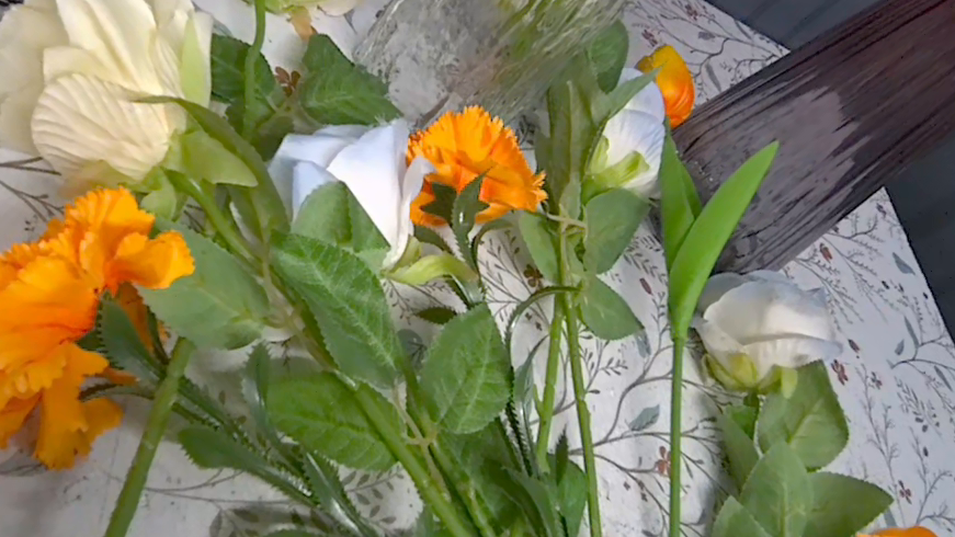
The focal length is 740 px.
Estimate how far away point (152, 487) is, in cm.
22.1
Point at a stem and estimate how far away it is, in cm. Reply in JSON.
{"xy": [180, 353], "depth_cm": 21.5}
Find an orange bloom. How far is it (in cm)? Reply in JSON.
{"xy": [465, 143], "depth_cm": 30.5}
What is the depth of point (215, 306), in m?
0.224
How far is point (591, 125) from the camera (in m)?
0.352
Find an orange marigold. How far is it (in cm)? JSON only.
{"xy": [42, 288], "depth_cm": 18.2}
